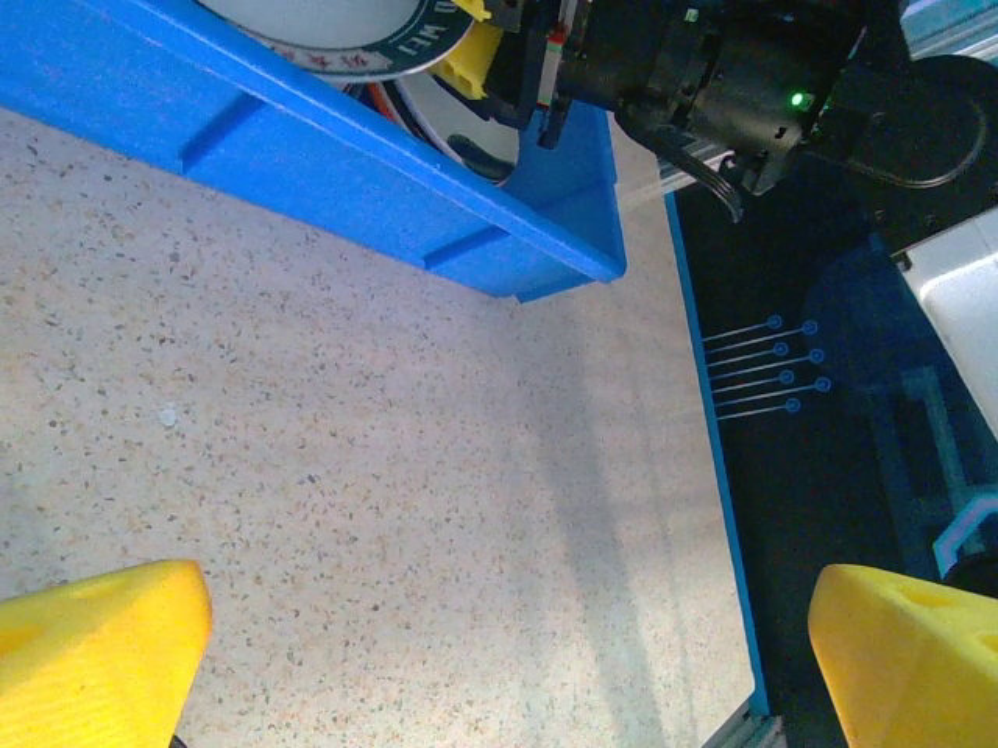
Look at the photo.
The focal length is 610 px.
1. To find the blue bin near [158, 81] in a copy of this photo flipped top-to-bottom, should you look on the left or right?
left
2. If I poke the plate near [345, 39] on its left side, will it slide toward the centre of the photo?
yes
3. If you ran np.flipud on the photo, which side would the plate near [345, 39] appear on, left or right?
left
